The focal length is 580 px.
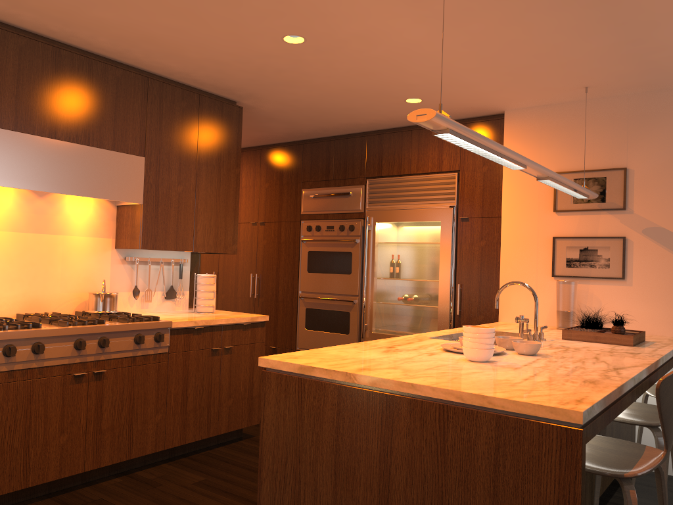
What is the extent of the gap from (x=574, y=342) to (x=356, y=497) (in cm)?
183

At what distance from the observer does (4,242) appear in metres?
3.52

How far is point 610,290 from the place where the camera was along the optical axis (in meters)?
4.13

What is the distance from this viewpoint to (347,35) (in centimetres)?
326

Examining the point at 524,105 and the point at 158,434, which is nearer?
the point at 158,434

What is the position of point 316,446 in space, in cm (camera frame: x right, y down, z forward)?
(-8, 74, 222)

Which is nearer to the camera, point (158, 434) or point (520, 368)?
point (520, 368)

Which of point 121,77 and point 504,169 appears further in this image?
point 504,169

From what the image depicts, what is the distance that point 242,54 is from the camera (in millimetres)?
3609

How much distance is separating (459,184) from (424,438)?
3648 millimetres

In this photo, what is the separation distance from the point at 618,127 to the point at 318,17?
7.87ft

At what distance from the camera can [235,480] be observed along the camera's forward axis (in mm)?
3497

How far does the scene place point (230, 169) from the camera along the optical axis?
15.0 ft

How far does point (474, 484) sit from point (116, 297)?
281 centimetres

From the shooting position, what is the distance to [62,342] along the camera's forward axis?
3136 millimetres

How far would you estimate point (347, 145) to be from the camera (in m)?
5.61

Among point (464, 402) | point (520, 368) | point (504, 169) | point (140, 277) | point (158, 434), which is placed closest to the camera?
point (464, 402)

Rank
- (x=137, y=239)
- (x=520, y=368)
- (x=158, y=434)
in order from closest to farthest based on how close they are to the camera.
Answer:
(x=520, y=368) < (x=158, y=434) < (x=137, y=239)

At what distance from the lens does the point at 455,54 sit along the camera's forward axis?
3.47 m

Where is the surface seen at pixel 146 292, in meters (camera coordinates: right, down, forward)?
(-1.39, 0.30, 4.28)

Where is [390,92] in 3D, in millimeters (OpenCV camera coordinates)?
(397, -1172, 4269)

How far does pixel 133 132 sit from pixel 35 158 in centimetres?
69

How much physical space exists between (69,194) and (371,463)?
252 cm
